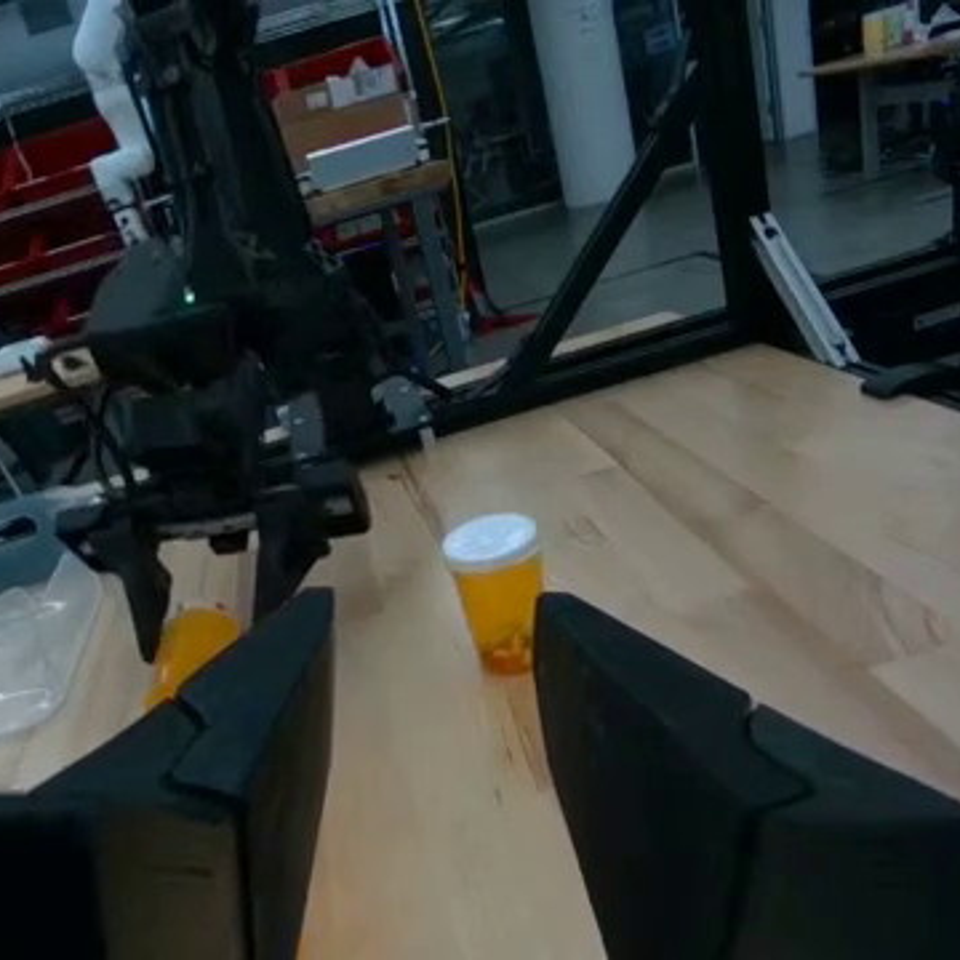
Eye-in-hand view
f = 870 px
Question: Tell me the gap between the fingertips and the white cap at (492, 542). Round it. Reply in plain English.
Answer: Straight-line range from the fingertips to the white cap at (492, 542): 29 cm.

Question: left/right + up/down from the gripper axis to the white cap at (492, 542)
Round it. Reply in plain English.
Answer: The sideways and vertical offset from the gripper's axis to the white cap at (492, 542) is 4 cm to the right and 11 cm down.

